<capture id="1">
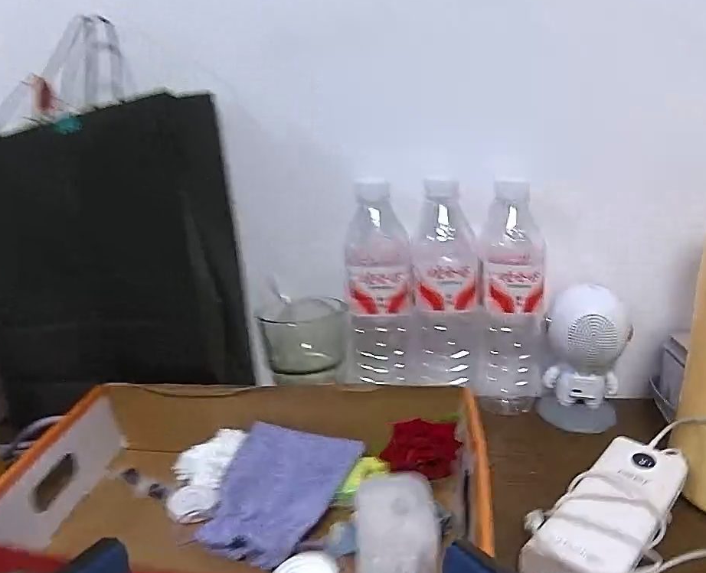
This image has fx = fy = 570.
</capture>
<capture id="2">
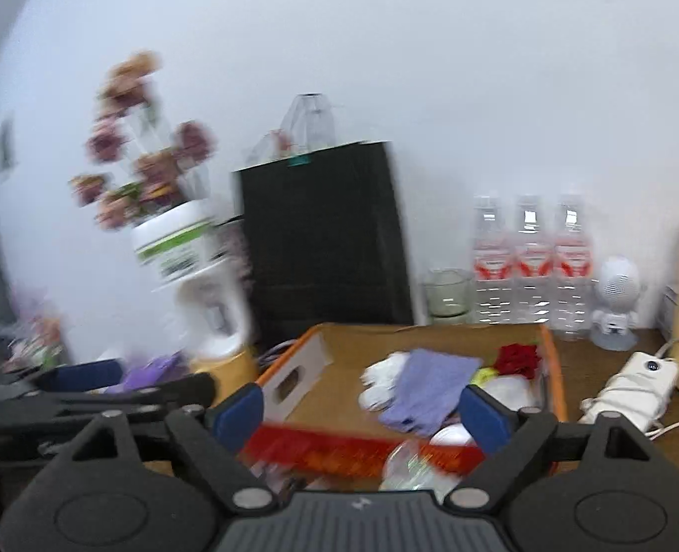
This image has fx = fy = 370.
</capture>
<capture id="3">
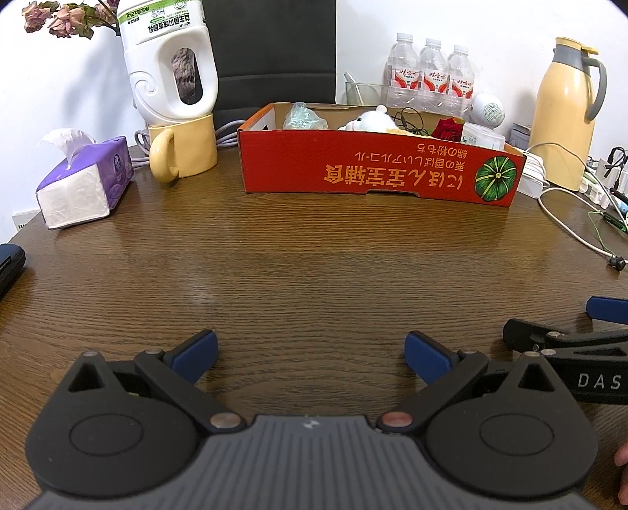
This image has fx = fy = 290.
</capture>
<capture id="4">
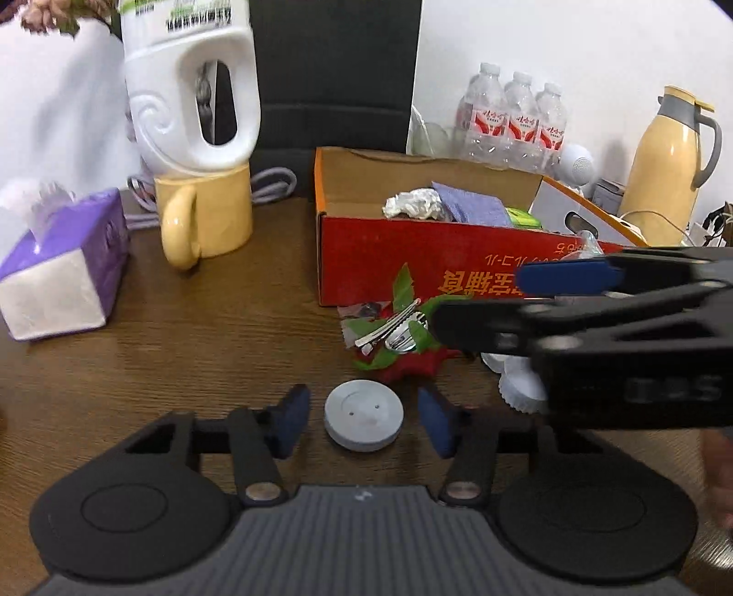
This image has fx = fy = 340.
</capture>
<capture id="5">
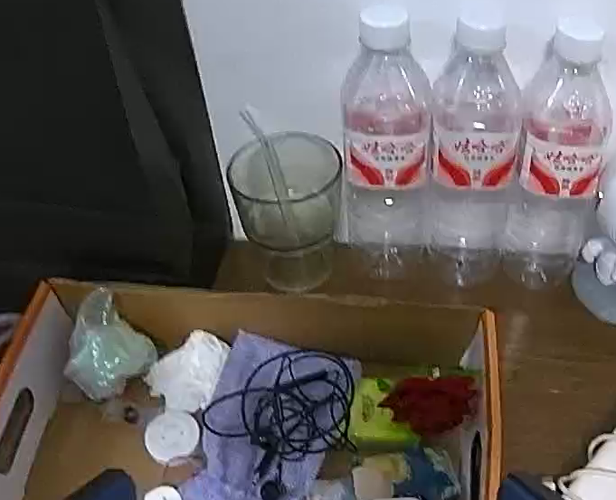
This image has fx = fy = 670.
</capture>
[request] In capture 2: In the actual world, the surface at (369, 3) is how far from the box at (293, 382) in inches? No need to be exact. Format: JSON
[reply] {"result_in": 24}
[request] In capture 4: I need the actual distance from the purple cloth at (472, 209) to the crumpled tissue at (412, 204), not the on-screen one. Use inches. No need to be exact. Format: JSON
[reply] {"result_in": 3}
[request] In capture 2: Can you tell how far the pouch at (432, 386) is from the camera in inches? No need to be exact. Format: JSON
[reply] {"result_in": 16}
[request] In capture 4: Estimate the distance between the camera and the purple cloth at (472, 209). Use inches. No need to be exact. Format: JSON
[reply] {"result_in": 15}
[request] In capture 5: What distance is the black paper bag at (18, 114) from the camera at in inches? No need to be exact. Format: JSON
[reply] {"result_in": 16}
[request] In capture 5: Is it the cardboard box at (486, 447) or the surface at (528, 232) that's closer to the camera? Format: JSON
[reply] {"result": "cardboard box at (486, 447)"}
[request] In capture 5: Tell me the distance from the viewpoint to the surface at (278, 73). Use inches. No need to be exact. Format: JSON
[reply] {"result_in": 19}
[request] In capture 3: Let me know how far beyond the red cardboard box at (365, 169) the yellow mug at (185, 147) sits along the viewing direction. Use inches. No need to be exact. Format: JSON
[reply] {"result_in": 2}
